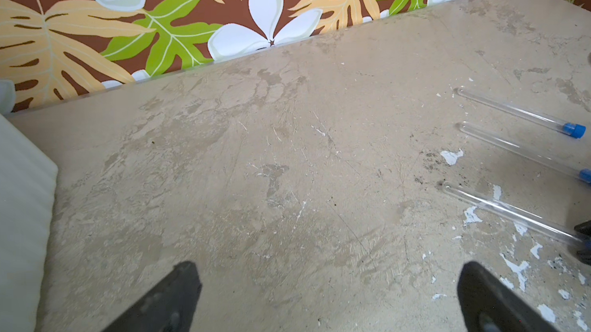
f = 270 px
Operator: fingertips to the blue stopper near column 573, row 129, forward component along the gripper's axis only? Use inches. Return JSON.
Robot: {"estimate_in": 9.9}
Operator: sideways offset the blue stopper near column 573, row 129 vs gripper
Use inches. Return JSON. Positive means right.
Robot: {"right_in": 12.7}
